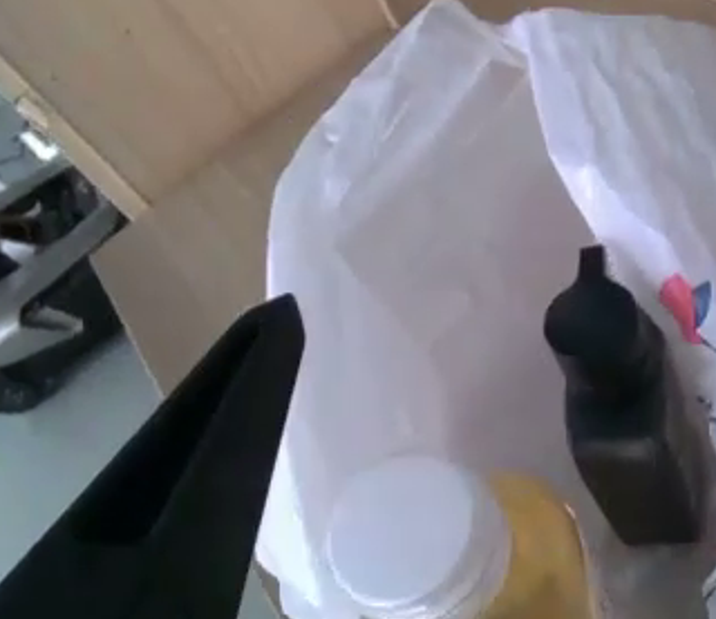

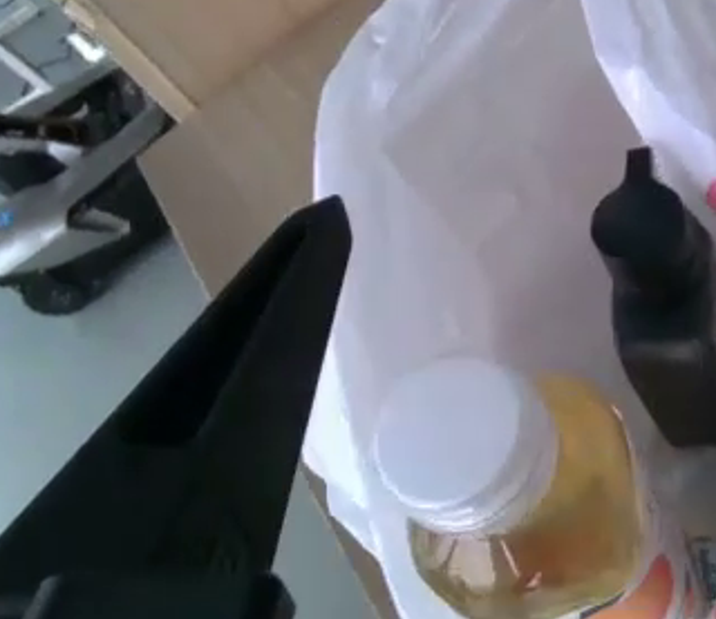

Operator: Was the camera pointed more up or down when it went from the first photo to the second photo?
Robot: Down.
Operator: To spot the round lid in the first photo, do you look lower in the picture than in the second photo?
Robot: Yes.
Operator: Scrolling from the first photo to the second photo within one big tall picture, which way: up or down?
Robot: Down.
